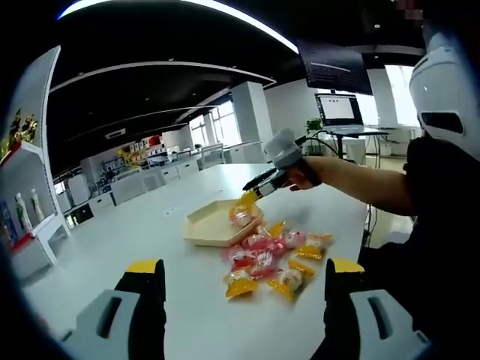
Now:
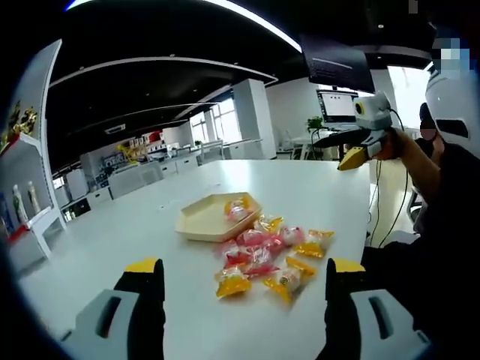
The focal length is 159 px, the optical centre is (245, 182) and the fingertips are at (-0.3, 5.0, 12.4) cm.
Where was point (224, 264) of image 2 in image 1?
[232, 268]
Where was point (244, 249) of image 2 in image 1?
[249, 253]
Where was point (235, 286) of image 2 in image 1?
[242, 287]
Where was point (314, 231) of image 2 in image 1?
[314, 235]
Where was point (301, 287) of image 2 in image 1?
[302, 286]
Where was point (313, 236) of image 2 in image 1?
[312, 239]
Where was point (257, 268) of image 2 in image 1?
[262, 270]
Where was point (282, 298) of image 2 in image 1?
[285, 296]
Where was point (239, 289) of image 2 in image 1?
[247, 289]
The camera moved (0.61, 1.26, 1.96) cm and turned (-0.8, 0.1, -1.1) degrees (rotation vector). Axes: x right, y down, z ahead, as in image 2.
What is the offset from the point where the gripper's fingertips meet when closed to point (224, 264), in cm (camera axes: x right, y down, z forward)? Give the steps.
In image 1: (232, 268)
Lens distortion: too large to triangulate
Estimated depth ≈ 22.0 cm
Right of the camera ≈ -3.1 cm
Down from the camera ≈ 12.7 cm
From the fingertips = (right, down, depth) − fingertips = (-3.1, 12.7, 22.0) − (-0.3, 5.0, 12.4) = (-2.8, 7.7, 9.6) cm
Would closing now pinch that exact spot? no
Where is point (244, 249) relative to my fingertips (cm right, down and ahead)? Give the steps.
In image 1: (249, 253)
Lens distortion: small
Corrected for the turn = (249, 253) rotated by (0.8, -0.1, 1.1) degrees = (247, 250)
Disparity in x = 247 − 244 = 3 px, too small to triangulate
Estimated depth ≈ 24.1 cm
Right of the camera ≈ -0.2 cm
Down from the camera ≈ 10.8 cm
From the fingertips = (right, down, depth) − fingertips = (-0.2, 10.8, 24.1) − (-0.3, 5.0, 12.4) = (0.1, 5.8, 11.7) cm
Would closing now pinch that exact spot? no
